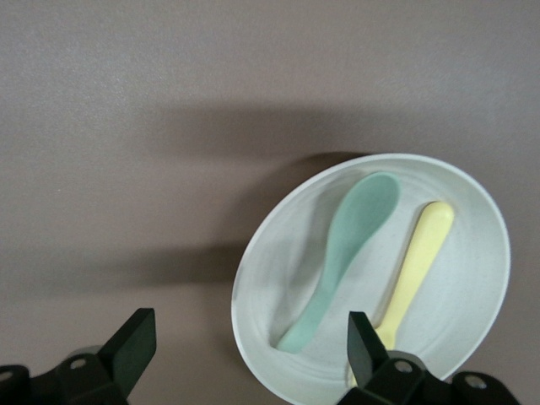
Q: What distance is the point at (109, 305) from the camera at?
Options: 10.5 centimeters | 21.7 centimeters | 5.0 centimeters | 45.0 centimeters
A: 21.7 centimeters
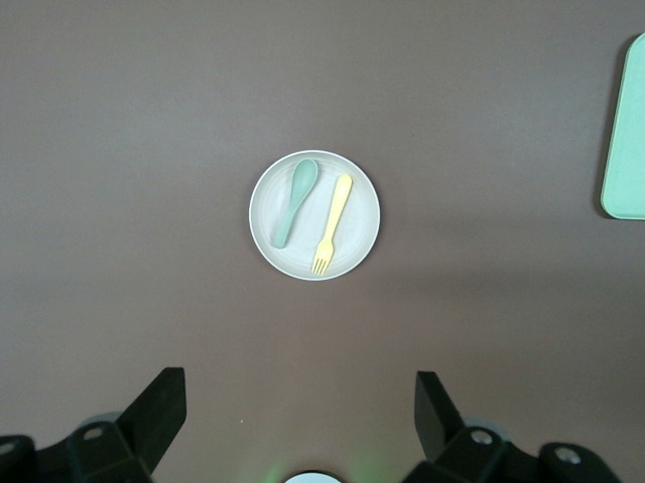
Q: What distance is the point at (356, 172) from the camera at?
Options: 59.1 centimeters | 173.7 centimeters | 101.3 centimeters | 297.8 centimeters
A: 59.1 centimeters
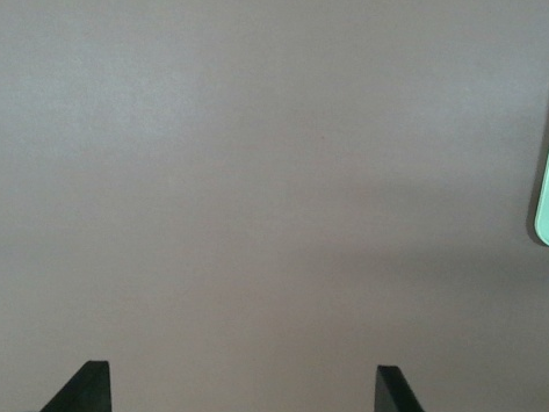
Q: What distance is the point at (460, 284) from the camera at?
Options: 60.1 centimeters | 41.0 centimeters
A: 60.1 centimeters
